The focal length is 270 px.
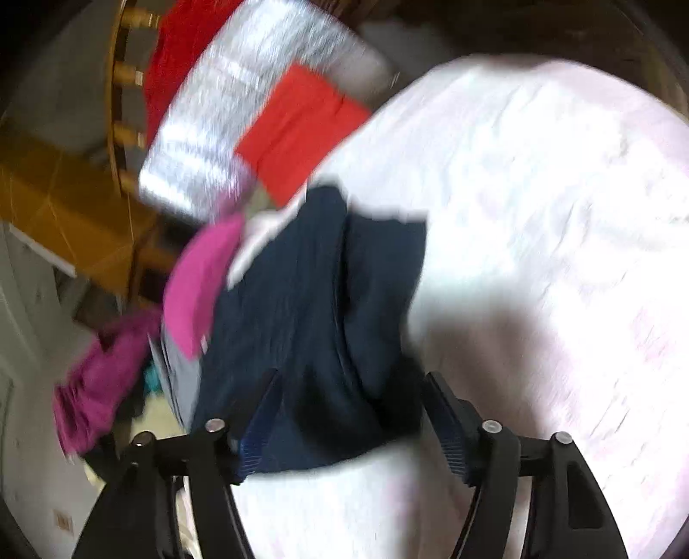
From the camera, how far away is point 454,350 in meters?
0.149

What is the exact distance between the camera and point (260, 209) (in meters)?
0.965

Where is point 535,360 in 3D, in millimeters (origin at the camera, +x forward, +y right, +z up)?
(107, 94, -30)

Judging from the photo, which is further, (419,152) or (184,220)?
(184,220)

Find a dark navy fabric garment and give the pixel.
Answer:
(309, 318)

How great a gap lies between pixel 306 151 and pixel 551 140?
1.987ft

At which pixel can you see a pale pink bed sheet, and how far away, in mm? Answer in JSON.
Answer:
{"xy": [538, 215], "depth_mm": 131}

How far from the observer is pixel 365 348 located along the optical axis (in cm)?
18.9

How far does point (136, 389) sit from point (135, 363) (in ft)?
0.301

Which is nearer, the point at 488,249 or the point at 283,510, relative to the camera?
the point at 488,249

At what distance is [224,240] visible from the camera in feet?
1.840

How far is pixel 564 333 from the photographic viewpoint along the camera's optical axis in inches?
3.89

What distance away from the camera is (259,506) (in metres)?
0.224

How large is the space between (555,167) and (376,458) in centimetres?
23.8

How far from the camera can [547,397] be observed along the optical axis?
3.73 inches

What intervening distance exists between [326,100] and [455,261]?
660 mm

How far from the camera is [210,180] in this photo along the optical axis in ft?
2.706

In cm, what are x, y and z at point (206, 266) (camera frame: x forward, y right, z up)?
(56.0, -34.2, 8.3)

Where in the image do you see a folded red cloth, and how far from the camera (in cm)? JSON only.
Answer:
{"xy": [301, 129], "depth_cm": 59.9}

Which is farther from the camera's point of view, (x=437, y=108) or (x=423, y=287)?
(x=437, y=108)
